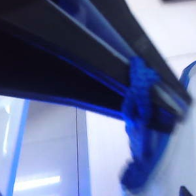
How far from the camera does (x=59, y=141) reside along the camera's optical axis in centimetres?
46.1

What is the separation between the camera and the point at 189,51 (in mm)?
532

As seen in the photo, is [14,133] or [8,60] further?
[14,133]

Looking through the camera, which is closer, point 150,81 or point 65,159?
point 150,81

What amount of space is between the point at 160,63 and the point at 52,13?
0.036 metres

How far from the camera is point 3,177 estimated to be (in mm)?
414

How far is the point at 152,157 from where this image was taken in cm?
10.1

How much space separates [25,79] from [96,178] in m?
0.291

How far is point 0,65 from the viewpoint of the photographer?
12.7 centimetres

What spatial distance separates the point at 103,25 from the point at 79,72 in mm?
20

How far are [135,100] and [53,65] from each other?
0.043m

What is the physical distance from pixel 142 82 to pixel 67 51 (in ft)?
0.077

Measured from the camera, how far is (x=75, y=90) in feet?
0.337

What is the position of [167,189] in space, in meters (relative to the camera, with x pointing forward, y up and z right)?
(0.359, -0.109, 0.083)

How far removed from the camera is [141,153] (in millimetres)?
99

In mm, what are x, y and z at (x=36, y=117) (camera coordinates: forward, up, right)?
(503, -31, -100)

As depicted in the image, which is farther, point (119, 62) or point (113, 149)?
point (113, 149)

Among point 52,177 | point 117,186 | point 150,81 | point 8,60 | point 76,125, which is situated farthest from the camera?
point 76,125

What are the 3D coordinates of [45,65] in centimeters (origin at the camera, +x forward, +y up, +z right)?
(11.6, 1.3, -2.0)

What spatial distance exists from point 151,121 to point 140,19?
57.7 centimetres

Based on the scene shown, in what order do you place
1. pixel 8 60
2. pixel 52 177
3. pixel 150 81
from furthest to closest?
pixel 52 177, pixel 8 60, pixel 150 81

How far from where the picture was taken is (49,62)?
0.114 meters

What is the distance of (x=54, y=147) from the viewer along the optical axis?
0.456m
